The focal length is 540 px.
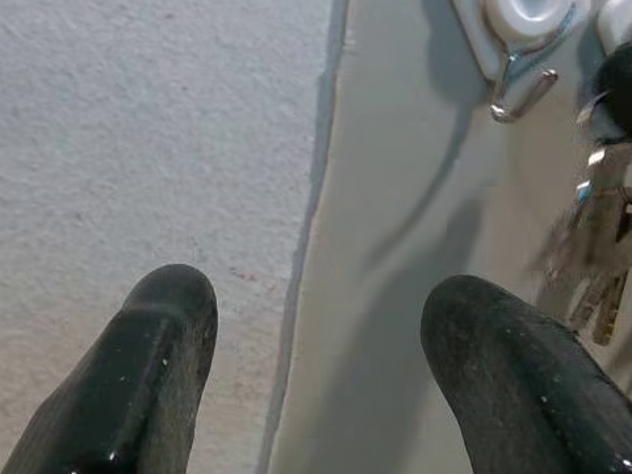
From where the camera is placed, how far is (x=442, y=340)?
0.324ft

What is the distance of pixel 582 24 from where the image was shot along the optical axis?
186 mm

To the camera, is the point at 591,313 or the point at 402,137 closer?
the point at 402,137

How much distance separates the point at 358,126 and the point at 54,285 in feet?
0.334

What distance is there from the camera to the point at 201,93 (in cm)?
15.0

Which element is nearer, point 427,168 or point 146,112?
point 146,112

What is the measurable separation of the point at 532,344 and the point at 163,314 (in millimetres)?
51

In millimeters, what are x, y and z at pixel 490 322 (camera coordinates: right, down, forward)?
(26, 13, 81)

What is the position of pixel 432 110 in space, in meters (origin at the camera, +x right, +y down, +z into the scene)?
(0.037, -0.040, 0.174)

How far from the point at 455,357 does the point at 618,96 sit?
108mm

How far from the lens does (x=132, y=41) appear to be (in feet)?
0.461

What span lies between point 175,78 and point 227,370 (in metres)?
0.094

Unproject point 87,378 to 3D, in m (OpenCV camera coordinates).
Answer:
(-0.028, 0.017, 0.063)

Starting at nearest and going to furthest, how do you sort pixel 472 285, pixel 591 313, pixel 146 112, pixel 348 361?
pixel 472 285 < pixel 146 112 < pixel 348 361 < pixel 591 313

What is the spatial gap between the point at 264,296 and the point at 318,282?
0.73 inches

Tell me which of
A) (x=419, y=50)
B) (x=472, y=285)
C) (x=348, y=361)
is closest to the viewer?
(x=472, y=285)

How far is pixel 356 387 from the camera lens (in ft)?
0.640

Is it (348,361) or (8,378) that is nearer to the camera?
(8,378)

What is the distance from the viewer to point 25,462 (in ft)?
0.184

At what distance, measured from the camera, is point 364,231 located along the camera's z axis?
0.585 ft

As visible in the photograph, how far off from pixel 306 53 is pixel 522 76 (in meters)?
0.074

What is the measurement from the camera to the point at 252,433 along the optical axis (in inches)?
7.32

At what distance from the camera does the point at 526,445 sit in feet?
0.222
